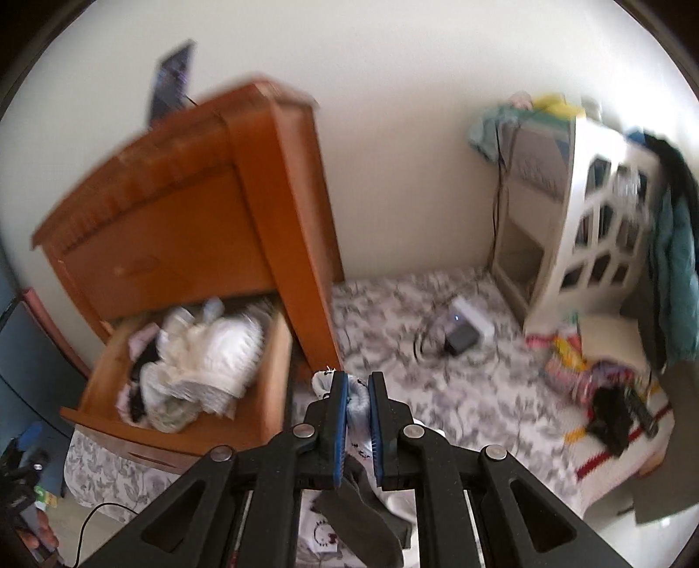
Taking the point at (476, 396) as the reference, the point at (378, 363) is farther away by 8.9 cm.
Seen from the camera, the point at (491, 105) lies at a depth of 42.0 cm.
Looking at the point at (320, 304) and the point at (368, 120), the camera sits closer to the point at (320, 304).
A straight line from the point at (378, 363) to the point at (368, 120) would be 51.3 cm long.
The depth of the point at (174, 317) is 31.3 cm.
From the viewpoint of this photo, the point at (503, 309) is 58.2 cm away.
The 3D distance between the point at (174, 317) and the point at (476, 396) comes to 51.5 cm.
